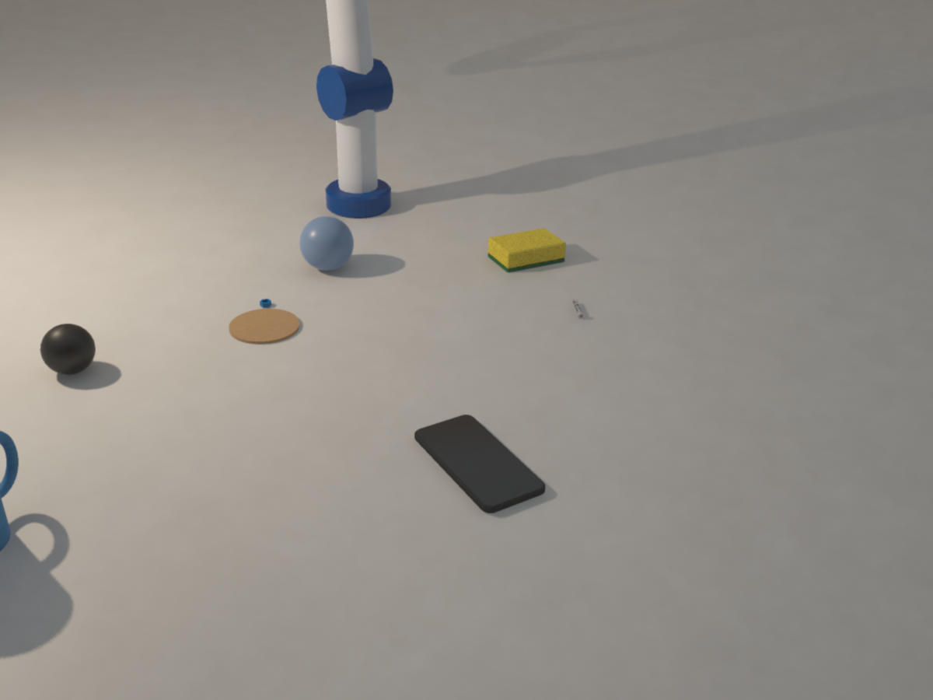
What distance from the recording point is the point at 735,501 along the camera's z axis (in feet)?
2.865

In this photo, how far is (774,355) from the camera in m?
1.115

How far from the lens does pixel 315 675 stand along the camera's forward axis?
26.95 inches

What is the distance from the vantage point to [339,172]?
1.458m

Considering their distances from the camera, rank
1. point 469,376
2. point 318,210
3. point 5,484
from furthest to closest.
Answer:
point 318,210 → point 469,376 → point 5,484

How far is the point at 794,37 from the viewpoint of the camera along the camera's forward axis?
279.6 centimetres

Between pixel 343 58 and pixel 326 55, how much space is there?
3.749 ft

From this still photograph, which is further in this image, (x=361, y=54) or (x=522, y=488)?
(x=361, y=54)

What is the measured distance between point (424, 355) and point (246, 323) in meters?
0.231

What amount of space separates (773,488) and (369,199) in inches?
31.48

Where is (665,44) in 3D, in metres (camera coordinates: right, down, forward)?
(0.571, -0.874, 2.661)

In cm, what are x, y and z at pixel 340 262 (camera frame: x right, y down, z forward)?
(-17.1, -11.9, 126.7)

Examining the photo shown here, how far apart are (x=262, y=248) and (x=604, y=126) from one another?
88.5 cm

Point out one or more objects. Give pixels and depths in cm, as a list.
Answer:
- sponge (526, 250): 129.6 cm

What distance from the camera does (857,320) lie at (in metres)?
1.199

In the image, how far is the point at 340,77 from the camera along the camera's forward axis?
1.351 metres

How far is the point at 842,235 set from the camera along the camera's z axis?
1450 millimetres

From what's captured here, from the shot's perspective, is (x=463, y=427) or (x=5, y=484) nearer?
(x=5, y=484)
